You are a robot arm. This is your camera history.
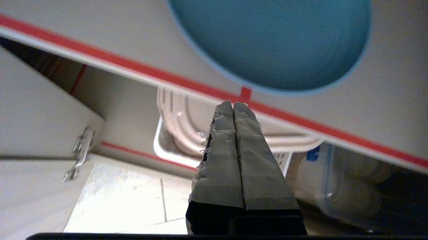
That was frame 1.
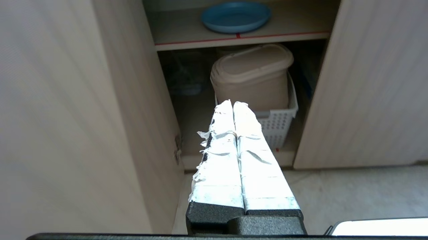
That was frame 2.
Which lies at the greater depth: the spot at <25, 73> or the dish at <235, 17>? the dish at <235, 17>
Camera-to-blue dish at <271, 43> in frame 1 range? 20.8 cm
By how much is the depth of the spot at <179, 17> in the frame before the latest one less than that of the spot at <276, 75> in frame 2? 47.1 cm
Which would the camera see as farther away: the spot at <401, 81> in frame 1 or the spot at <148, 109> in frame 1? the spot at <148, 109> in frame 1
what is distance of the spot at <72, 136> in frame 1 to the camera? 40.3 cm
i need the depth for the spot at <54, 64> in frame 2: 26.0 cm
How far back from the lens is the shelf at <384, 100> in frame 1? 23.5 cm
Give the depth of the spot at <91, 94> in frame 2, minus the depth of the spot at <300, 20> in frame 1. 9.9 cm
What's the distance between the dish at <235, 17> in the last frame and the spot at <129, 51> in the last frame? 37.8 cm
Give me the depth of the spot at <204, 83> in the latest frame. 113.0 cm
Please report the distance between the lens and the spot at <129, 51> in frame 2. 42.3 cm
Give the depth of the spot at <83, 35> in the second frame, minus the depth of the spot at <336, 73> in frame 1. 10.3 cm
